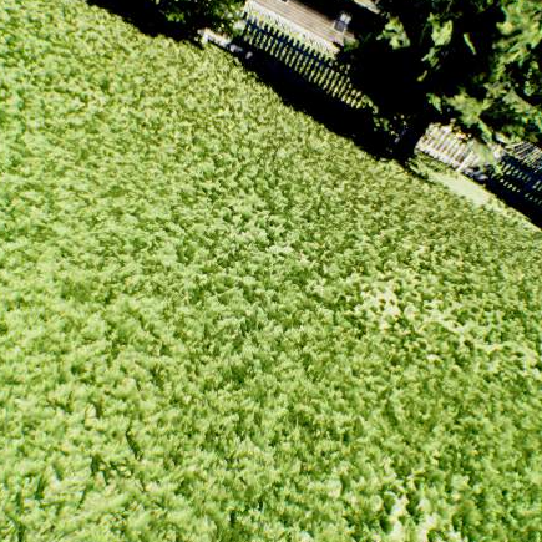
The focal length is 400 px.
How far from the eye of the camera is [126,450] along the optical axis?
2291mm

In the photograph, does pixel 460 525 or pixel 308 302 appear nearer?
pixel 460 525

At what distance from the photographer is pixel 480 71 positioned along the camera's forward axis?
7.70 metres

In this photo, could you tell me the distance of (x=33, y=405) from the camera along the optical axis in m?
2.15

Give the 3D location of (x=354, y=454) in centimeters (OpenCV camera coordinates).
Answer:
(57, 124, 289)

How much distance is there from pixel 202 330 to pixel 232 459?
3.11 ft

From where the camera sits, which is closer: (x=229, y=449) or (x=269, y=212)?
(x=229, y=449)

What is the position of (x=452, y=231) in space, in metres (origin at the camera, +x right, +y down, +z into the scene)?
(3.68, -0.84, 8.09)

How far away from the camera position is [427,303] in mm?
5257

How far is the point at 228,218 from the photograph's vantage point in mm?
4519

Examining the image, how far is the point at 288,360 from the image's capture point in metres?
3.26

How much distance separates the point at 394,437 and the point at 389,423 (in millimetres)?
104

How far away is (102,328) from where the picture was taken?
8.83ft

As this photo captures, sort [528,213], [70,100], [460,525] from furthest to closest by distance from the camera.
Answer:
[528,213] → [70,100] → [460,525]

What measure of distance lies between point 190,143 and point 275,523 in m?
4.75

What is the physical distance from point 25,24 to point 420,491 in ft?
28.4

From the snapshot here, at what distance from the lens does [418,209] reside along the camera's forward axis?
834cm

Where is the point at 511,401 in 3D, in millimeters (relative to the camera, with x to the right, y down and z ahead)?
(2437, 1300, 4246)

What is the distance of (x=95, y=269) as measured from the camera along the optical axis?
3004mm

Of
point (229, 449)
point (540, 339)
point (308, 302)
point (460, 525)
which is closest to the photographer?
point (229, 449)

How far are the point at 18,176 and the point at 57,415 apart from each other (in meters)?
2.28

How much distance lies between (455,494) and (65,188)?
408 centimetres

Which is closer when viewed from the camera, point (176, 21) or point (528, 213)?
point (176, 21)
